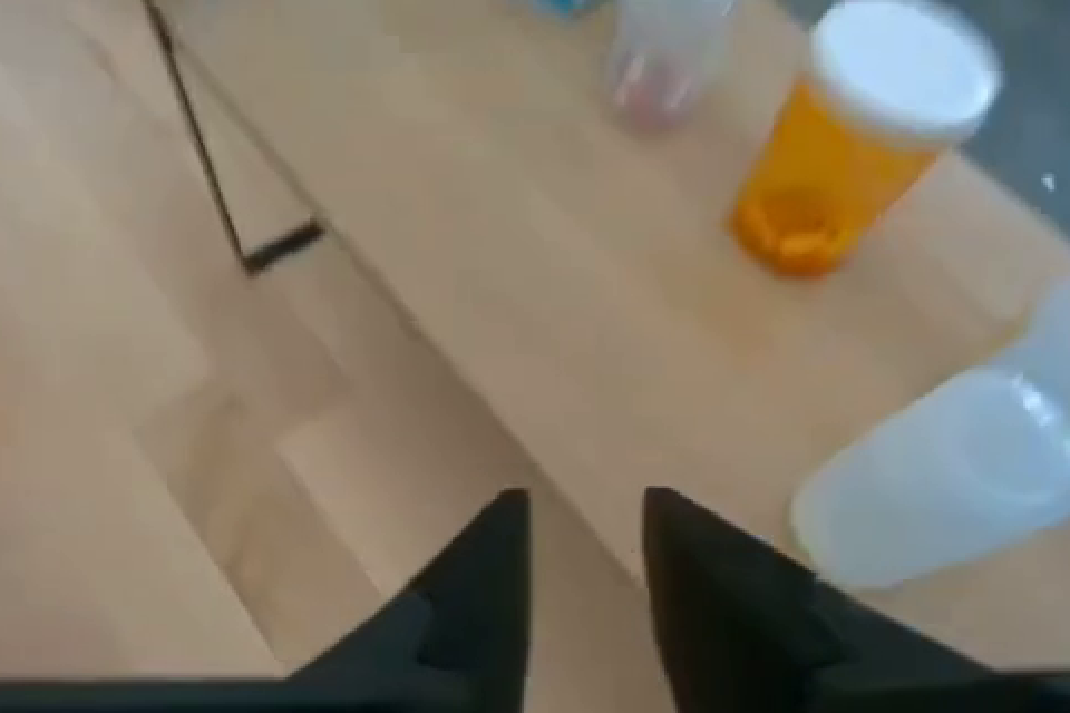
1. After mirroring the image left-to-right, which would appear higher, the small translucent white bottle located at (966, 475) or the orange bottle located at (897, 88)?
the orange bottle
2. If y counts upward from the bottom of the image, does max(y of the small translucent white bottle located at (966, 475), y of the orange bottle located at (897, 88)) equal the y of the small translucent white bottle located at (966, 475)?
no
